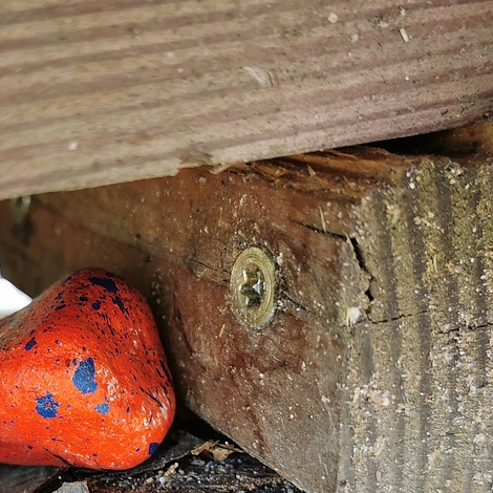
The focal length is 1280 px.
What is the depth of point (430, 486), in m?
0.17
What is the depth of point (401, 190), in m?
0.15
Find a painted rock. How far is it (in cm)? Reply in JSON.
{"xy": [61, 380], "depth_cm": 18.0}
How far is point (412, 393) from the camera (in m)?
0.16
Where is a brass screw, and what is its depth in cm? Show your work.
Pixel: (254, 287)
Endpoints: (253, 245), (255, 328)
Span in the image = sqrt((255 - 253)^2 + (328 - 245)^2) = 83 px
Actual span: about 1.1 cm
Depth = focal length * actual span / span in the image = 1280 * 1.1 / 83 = 17.0 cm
